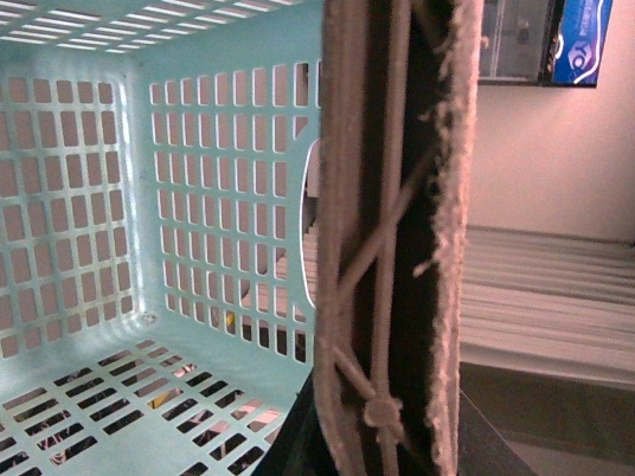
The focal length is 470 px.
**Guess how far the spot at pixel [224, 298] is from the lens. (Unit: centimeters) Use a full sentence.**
Looking through the camera, the spot at pixel [224, 298] is about 36.2 cm away.

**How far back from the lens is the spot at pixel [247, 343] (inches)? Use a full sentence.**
The spot at pixel [247, 343] sits 13.8 in from the camera.

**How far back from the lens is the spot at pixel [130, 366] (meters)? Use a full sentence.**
From the lens, the spot at pixel [130, 366] is about 0.350 m away.

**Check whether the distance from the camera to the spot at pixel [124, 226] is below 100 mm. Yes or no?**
no

